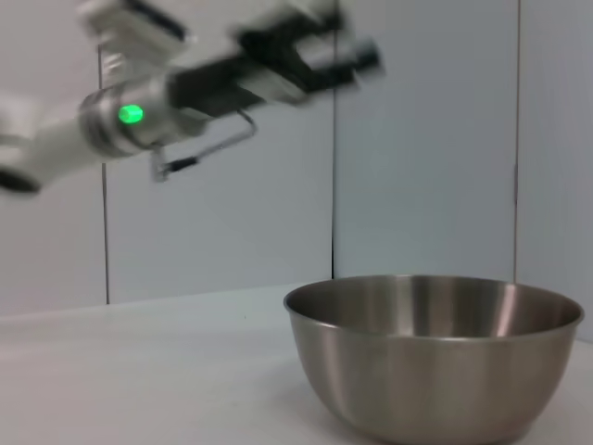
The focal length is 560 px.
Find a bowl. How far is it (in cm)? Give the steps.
Position in the image: (421, 361)
Endpoints: (301, 360), (567, 360)
Apparent size = 567 - 301 = 266 px
Physical size ≈ 17.7 cm
Distance from the camera = focal length · physical size / apparent size = 560 · 17.7 / 266 = 37.3 cm
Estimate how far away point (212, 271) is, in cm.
91.6
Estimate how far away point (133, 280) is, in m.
0.86
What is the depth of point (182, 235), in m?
0.89
